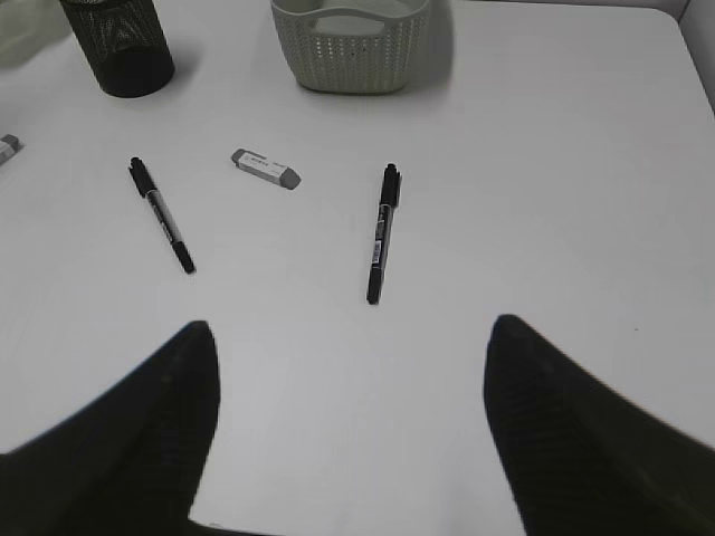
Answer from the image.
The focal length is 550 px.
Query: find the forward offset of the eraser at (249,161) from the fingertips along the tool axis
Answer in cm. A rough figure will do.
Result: 37
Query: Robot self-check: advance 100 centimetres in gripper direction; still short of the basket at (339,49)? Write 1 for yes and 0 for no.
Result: 0
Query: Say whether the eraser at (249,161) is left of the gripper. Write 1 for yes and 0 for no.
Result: 1
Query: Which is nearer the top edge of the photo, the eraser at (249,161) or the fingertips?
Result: the eraser at (249,161)
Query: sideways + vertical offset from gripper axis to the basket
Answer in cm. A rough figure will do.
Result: left 1 and up 3
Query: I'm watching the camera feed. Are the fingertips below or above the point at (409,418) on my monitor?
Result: above
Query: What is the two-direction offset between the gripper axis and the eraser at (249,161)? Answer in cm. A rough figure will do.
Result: left 8 and down 6
